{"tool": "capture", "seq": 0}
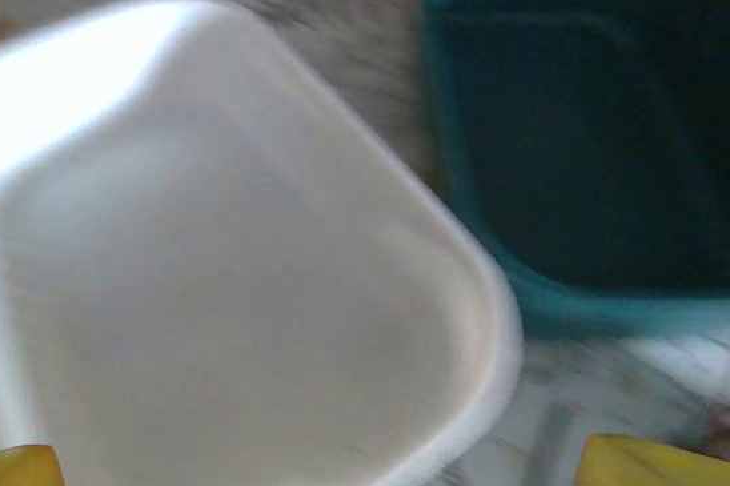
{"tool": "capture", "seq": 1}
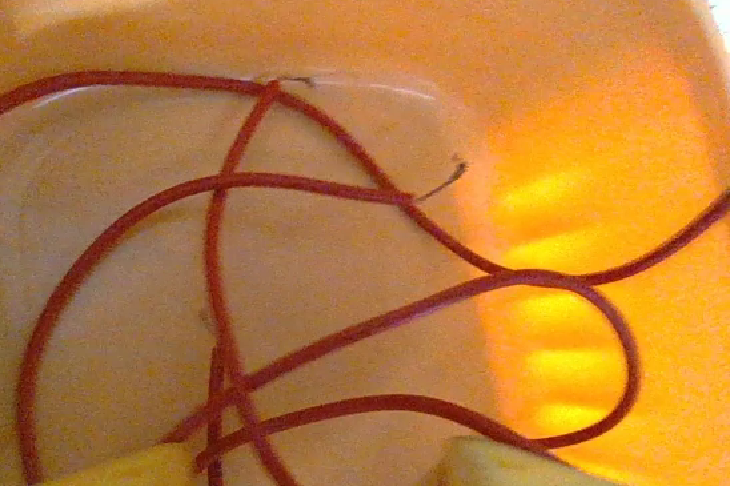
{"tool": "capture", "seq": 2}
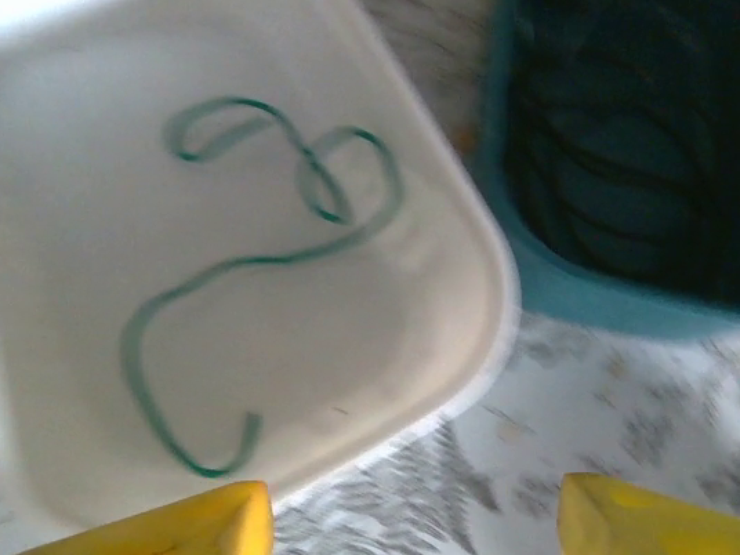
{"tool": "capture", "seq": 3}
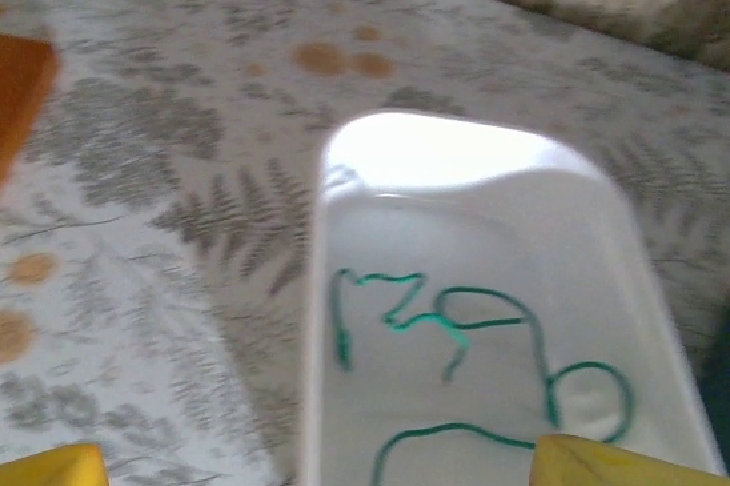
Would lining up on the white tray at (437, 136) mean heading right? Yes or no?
yes
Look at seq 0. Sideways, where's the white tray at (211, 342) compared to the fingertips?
left: 45 mm
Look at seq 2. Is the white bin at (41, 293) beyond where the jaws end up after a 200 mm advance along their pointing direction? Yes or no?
no
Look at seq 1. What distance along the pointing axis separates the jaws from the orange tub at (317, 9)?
59 mm
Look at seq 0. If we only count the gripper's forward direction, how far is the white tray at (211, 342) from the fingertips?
126 mm
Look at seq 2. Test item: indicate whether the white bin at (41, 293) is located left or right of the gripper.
left
